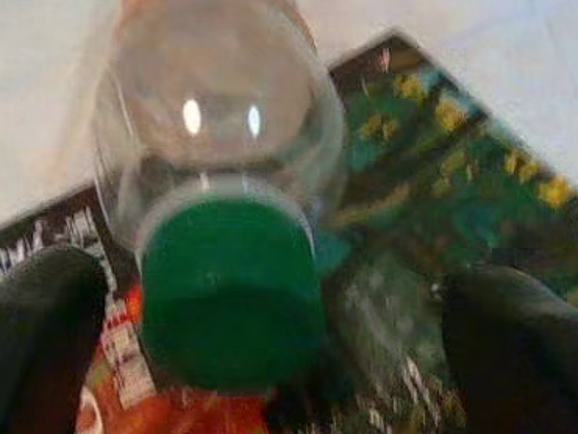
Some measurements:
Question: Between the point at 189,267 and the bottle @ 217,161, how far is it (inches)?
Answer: 0.9 in

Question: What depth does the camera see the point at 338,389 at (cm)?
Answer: 15.6 cm

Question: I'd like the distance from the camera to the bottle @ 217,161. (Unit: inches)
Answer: 4.3 in

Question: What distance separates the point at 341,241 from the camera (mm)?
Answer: 179 mm

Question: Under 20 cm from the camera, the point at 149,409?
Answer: Yes

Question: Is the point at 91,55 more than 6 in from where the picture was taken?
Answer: Yes

